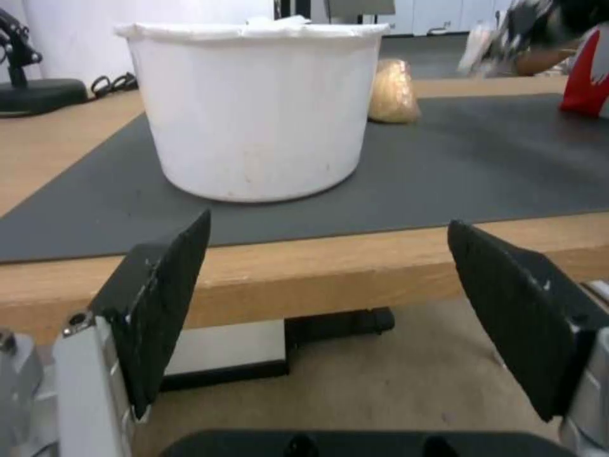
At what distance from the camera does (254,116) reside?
207 mm

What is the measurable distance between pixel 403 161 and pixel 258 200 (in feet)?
0.535

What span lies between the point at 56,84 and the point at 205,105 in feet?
1.866

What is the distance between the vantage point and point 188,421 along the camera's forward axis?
1024 millimetres

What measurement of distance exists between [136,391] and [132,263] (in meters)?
0.028

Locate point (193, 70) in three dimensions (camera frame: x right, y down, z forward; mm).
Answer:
(-70, -75, 194)

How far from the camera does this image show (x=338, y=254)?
20.2cm

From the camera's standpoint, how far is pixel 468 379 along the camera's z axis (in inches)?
44.02

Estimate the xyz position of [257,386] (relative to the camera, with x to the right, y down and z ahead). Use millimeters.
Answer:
(-166, 427, 1110)

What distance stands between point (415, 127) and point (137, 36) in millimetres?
337

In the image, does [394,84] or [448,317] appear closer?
[394,84]

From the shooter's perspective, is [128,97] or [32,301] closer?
[32,301]

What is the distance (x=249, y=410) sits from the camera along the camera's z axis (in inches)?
41.22

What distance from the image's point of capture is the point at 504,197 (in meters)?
0.255

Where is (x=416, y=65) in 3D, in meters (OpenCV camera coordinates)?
(1.090, -1.188, 2.961)

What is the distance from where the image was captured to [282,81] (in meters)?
0.200

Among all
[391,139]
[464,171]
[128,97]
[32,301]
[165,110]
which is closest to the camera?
[32,301]

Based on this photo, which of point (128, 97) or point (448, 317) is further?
point (448, 317)

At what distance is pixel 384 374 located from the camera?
44.94 inches

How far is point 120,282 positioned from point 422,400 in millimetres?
1165

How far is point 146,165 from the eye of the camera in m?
0.310

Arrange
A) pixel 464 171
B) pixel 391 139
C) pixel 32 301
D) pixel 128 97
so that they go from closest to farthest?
pixel 32 301 → pixel 464 171 → pixel 391 139 → pixel 128 97

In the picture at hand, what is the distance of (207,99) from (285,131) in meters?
0.054
